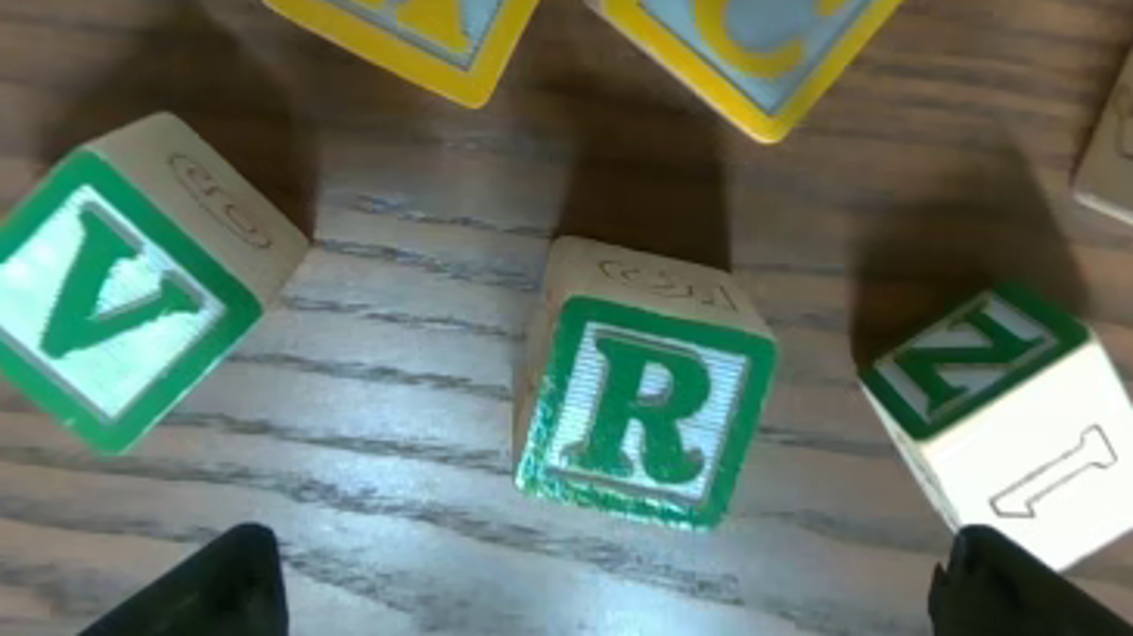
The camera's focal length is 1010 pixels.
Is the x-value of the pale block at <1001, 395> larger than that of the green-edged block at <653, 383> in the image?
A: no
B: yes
B: yes
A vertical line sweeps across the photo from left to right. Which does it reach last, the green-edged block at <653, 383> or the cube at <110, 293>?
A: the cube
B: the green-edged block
B: the green-edged block
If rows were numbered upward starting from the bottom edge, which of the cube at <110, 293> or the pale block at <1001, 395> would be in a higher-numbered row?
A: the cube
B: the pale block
A: the cube
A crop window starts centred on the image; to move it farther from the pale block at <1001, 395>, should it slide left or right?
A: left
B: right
A: left
